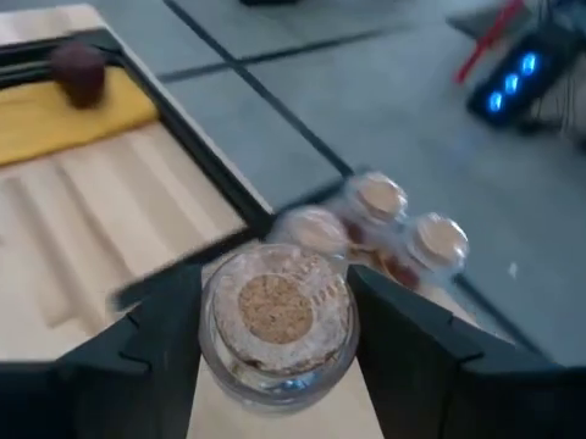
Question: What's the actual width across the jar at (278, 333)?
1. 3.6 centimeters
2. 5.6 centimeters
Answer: 1. 3.6 centimeters

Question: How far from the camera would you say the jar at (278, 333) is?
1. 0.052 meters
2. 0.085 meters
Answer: 2. 0.085 meters

